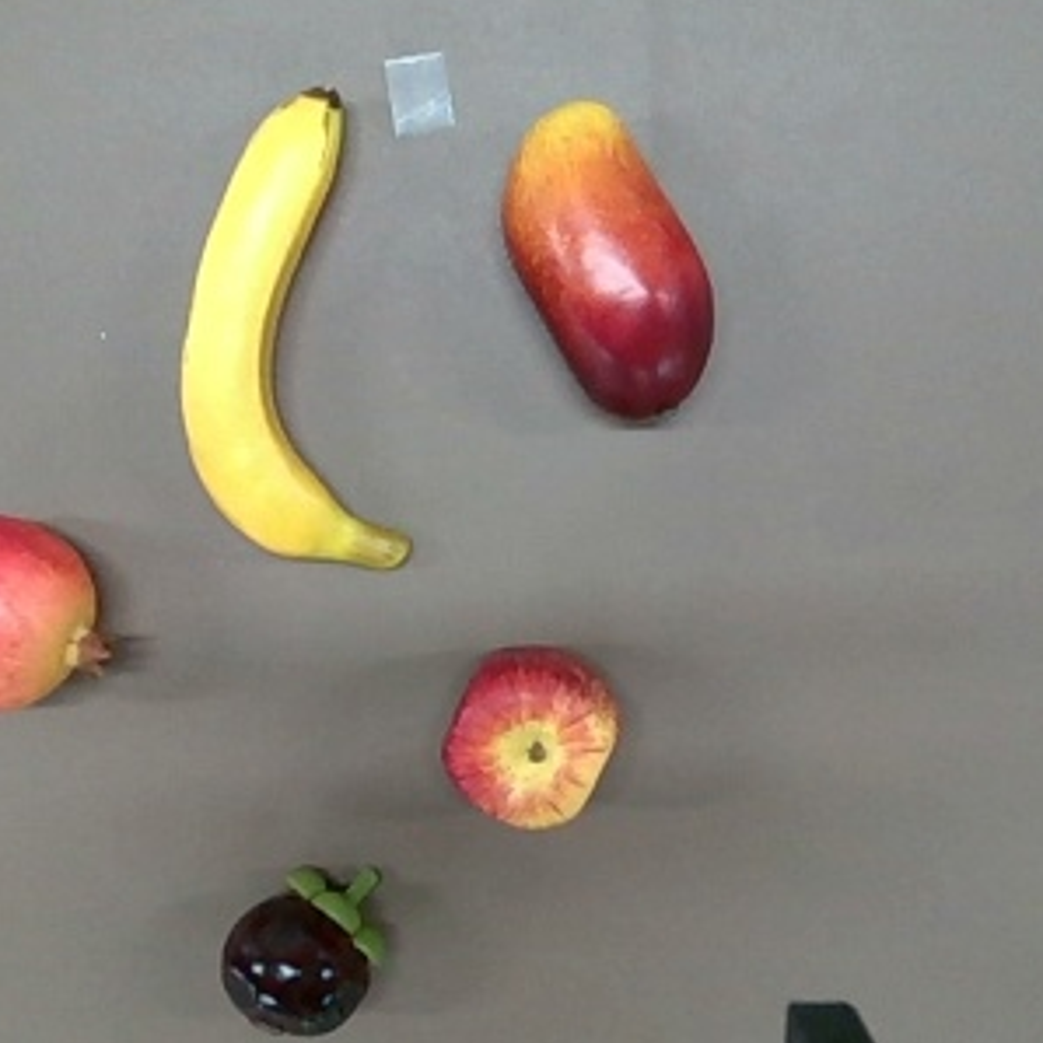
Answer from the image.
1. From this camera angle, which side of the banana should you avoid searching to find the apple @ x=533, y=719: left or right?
left
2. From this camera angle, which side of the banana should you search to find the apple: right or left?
right
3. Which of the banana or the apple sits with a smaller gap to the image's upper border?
the banana
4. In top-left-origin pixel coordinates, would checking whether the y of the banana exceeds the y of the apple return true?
no
